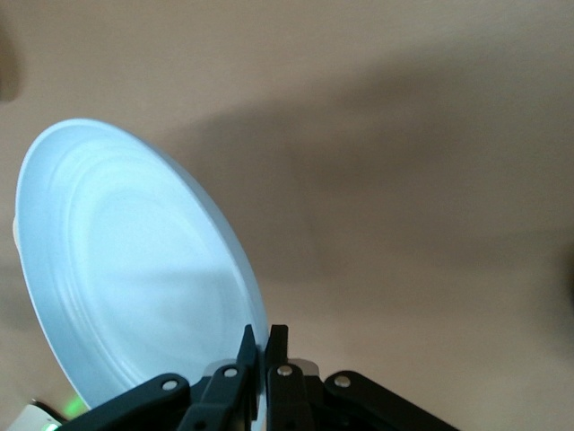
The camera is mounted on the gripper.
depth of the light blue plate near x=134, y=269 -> 20.2 cm
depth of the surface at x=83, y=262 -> 21.5 cm
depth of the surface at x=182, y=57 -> 35.6 cm
